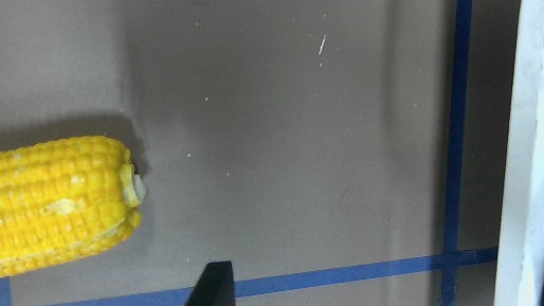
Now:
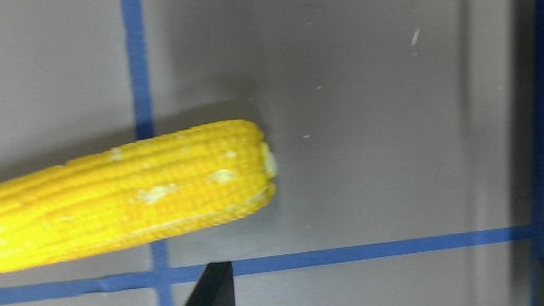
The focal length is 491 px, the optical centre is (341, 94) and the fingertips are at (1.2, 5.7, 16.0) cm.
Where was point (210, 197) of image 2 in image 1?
[46, 232]
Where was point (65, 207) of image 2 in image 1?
out of view
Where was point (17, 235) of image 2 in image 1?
out of view
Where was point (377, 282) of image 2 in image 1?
out of view
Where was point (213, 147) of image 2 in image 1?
[55, 171]
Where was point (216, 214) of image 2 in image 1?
[55, 252]
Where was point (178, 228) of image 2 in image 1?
[6, 268]
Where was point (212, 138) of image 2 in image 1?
[55, 159]
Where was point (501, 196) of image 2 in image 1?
[410, 224]
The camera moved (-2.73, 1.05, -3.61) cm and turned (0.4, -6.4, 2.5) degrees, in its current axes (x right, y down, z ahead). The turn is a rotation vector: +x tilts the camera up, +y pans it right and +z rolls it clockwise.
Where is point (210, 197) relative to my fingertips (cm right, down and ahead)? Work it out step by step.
In image 1: (46, 232)
Lens distortion: small
Corrected for the turn = (46, 232) rotated by (-0.4, 6.4, -2.5) degrees = (122, 239)
Shift in x = 122 - 210 = -88 px
Pixels from centre = 122 - 341 = -219 px
Depth = (focal length * move right - pixels from centre * move ahead) / shift = (491 * (-2.73) - (-219) * (-3.61)) / (-88) = (-1340.43 - 790.59) / (-88) = -2131.02 / (-88) = 24.2 cm
Right of the camera = (x - centre x) * depth / focal length = (210 - 341) * 24.2 / 491 = -6.5 cm
Down from the camera = (y - centre y) * depth / focal length = (197 - 94) * 24.2 / 491 = 5.1 cm
Offset = (right, down, depth) - fingertips = (-6.5, 5.1, 24.2) - (1.2, 5.7, 16.0) = (-7.7, -0.6, 8.2) cm
Would closing now pinch that exact spot? no
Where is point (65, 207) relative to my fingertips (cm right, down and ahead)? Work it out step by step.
In image 1: out of view, so can't triangulate
Depth by eye: about 23.4 cm
Right of the camera = (x - centre x) * depth / focal length = (65 - 341) * 23.4 / 491 = -13.2 cm
Down from the camera = (y - centre y) * depth / focal length = (207 - 94) * 23.4 / 491 = 5.4 cm
Offset = (right, down, depth) - fingertips = (-13.2, 5.4, 23.4) - (1.2, 5.7, 16.0) = (-14.4, -0.3, 7.4) cm
Would closing now pinch that exact spot? no
